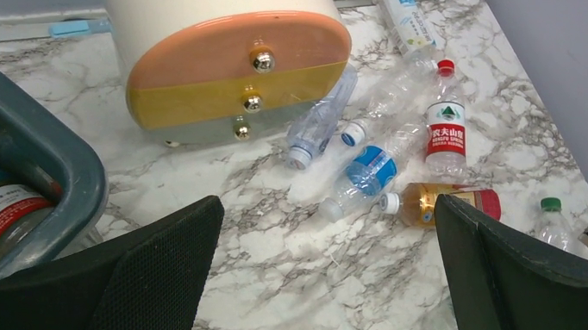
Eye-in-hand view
Reading the photo row by row from the bottom, which of the marble at (x=322, y=289) or the bottle at (x=409, y=203) would you reach first?
the marble
Seen from the wrist camera, if the gripper carried a box over to the bottle at (x=409, y=203), which way would the gripper move, left or right?
right
Does the right side of the frame lie nearer to the bottle at (x=409, y=203) than the left side does?
yes
